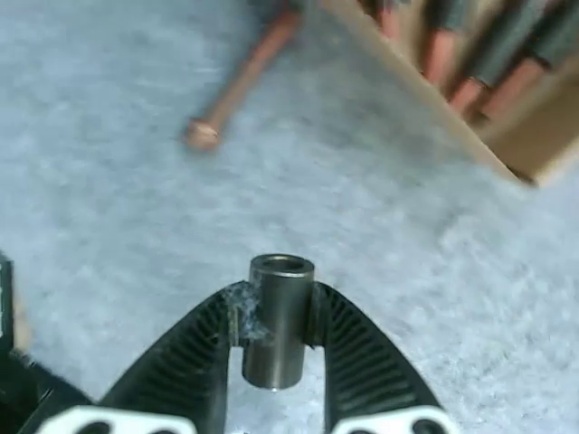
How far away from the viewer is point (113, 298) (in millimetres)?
234

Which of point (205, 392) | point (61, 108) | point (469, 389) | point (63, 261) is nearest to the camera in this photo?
point (205, 392)

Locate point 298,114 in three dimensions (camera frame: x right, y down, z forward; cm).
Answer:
(-0.1, -5.1, 20.1)

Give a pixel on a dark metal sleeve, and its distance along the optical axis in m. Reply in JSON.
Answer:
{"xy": [278, 325], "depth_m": 0.111}

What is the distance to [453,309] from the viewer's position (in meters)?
0.236

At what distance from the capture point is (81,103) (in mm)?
199

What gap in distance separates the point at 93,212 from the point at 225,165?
7.6 centimetres

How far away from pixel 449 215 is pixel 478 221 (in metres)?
0.016

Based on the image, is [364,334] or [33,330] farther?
[33,330]

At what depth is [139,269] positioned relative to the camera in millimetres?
229

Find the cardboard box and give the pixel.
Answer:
[407,81]

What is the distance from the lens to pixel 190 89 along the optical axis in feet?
0.646

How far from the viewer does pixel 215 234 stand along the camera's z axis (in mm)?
222

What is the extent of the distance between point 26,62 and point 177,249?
0.376 ft

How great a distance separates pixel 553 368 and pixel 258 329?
0.734ft

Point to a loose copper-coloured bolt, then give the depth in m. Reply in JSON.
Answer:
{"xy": [240, 81], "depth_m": 0.187}

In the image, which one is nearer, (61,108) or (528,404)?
(61,108)

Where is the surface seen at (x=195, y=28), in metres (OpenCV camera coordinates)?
(-0.048, -0.087, 0.188)

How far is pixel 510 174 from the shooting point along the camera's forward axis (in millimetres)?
168

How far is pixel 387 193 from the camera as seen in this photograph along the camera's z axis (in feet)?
0.702
